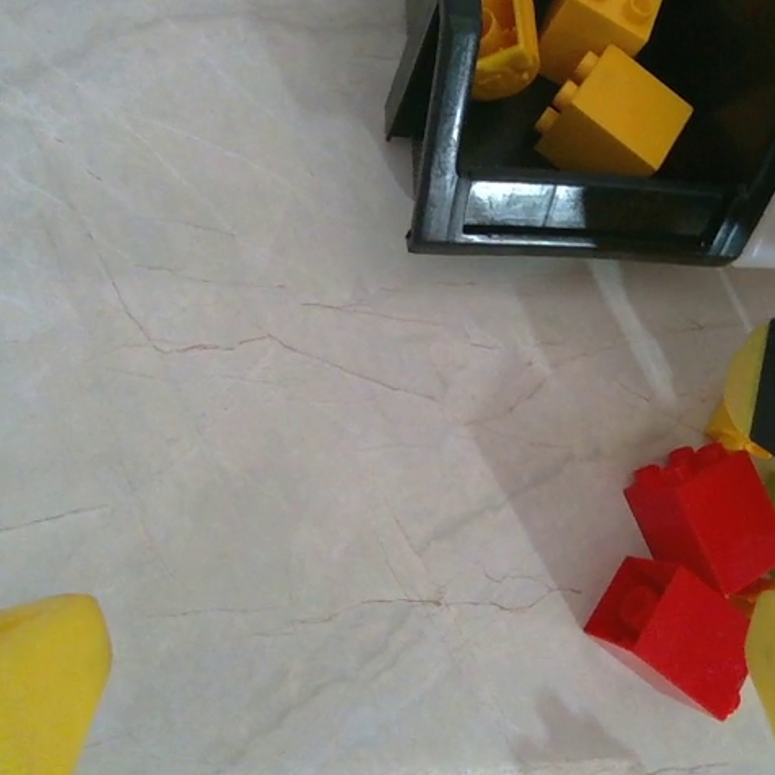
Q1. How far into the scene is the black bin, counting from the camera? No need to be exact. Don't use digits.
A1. Eight inches.

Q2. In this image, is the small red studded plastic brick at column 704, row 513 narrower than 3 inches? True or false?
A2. True.

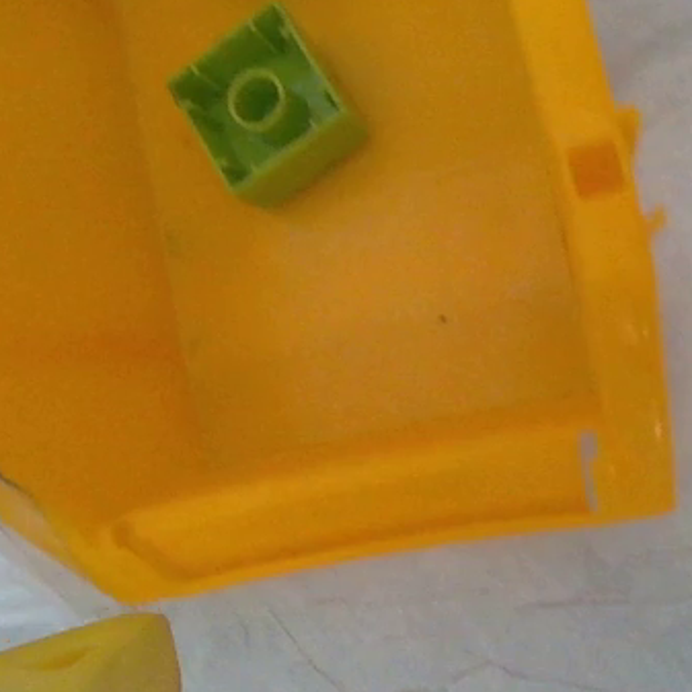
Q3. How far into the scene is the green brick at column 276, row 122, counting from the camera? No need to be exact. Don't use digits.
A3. Seven inches.

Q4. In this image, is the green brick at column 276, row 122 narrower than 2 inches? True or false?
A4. True.

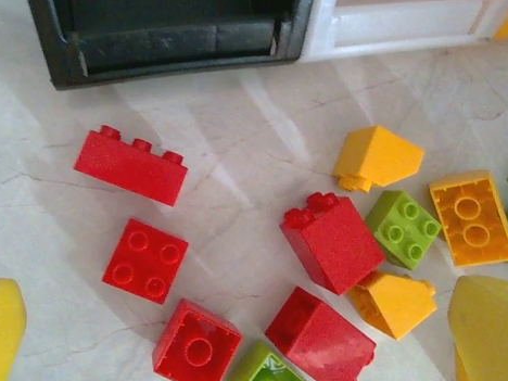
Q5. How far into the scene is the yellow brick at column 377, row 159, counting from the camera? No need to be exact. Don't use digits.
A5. Nine inches.

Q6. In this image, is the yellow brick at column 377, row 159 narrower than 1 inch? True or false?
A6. False.

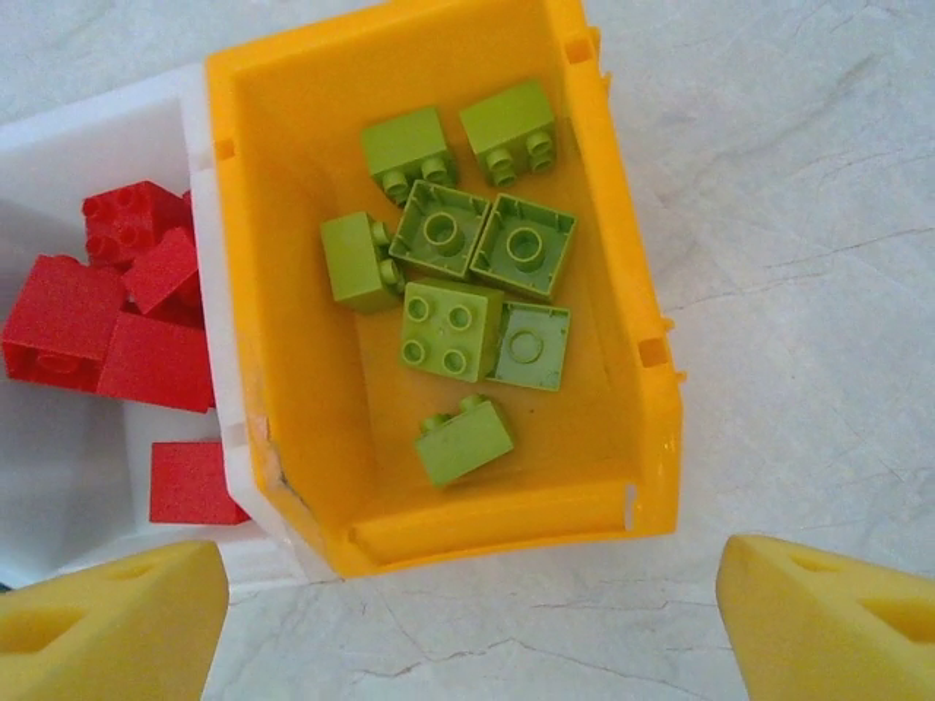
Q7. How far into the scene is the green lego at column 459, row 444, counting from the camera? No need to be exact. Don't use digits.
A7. Eight inches.

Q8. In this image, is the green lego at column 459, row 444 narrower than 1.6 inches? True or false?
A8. True.

